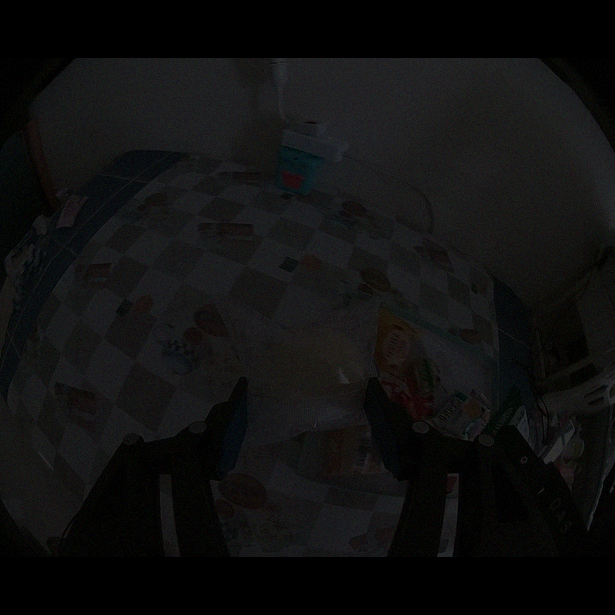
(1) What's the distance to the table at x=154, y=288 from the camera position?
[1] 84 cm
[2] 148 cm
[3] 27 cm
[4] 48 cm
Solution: [3]
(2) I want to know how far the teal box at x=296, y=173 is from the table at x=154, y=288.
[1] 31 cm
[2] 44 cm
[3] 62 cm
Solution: [1]
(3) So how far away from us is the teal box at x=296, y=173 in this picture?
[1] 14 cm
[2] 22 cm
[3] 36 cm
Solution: [3]
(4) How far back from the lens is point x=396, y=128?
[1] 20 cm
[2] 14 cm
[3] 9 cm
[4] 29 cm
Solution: [4]
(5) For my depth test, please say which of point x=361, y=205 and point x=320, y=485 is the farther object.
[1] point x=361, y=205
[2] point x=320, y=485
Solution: [1]
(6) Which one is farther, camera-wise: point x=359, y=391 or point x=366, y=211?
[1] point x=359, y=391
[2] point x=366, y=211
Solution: [2]
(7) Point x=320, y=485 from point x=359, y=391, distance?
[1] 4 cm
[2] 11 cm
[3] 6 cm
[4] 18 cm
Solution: [4]
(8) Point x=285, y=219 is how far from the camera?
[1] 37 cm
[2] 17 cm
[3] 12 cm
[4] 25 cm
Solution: [1]
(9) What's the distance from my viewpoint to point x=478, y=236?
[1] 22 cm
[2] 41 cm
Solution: [2]
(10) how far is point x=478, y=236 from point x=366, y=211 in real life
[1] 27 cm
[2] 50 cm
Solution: [1]
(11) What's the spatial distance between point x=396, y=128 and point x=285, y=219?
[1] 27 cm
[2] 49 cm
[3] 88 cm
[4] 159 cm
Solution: [1]
